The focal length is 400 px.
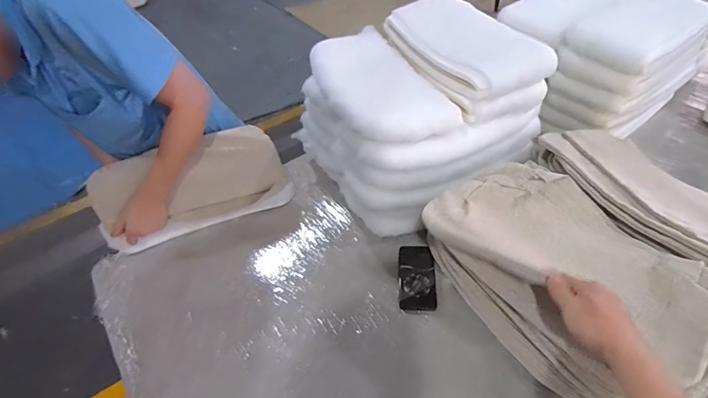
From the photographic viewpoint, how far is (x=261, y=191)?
1.032 metres

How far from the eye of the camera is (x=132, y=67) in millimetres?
766

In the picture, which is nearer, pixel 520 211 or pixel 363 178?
pixel 520 211

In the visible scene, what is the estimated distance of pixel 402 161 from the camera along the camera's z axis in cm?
83.6

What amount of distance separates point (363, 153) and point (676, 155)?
94.8 cm

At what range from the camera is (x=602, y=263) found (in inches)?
26.42

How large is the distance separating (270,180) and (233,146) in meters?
0.123

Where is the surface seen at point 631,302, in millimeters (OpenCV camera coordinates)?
(434, 162, 624)

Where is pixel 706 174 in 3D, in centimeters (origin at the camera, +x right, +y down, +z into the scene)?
(94.8, -6.6, 107.4)

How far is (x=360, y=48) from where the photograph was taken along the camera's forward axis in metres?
0.992

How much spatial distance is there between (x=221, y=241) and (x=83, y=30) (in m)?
0.533

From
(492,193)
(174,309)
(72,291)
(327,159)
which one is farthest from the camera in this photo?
(72,291)

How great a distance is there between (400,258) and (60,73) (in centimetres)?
78.6

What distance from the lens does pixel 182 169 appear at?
960 millimetres

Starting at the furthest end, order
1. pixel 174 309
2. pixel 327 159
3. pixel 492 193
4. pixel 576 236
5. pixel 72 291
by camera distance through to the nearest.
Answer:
pixel 72 291 → pixel 327 159 → pixel 174 309 → pixel 492 193 → pixel 576 236

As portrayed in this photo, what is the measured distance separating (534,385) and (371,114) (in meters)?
0.588

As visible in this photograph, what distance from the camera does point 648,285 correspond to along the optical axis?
63.2 cm

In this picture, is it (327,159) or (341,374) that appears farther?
(327,159)

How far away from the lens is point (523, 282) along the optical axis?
656 millimetres

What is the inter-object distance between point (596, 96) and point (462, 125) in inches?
16.39

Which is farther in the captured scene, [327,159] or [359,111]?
[327,159]

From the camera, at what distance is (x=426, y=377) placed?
2.385 ft

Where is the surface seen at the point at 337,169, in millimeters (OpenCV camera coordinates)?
(-42, -75, 995)
